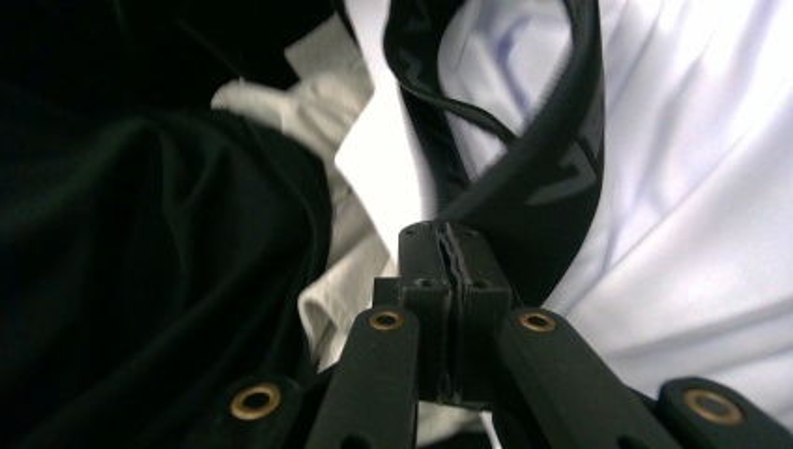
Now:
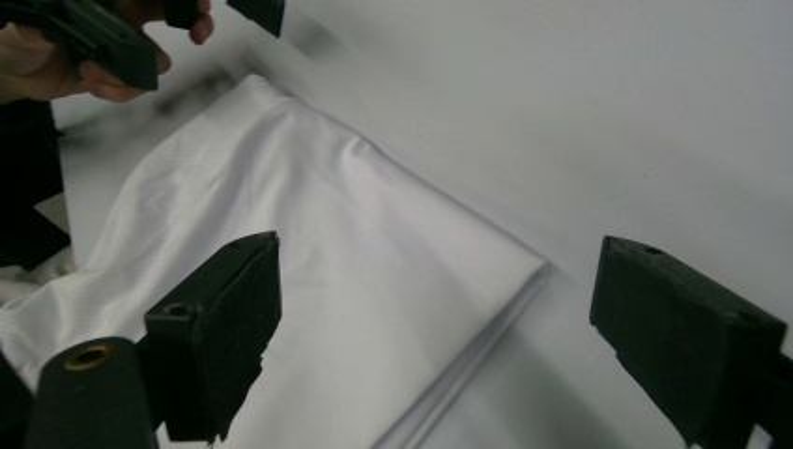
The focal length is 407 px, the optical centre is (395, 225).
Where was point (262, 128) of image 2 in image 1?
out of view
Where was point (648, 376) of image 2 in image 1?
on the gripper
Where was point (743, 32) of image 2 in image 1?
out of view
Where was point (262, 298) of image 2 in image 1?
on the gripper
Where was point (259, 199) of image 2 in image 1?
out of view
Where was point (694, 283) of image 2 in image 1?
on the gripper
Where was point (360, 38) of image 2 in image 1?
out of view
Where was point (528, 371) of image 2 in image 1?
out of view
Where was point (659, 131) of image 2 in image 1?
out of view
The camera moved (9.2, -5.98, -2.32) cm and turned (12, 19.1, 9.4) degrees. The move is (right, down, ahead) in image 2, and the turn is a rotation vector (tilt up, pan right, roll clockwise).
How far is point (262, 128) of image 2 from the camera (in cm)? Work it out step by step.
In image 1: out of view, so can't triangulate
Estimated depth ≈ 23.7 cm
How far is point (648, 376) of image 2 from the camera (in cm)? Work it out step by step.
In image 1: it moves with the camera, so can't triangulate
Estimated depth ≈ 7.7 cm
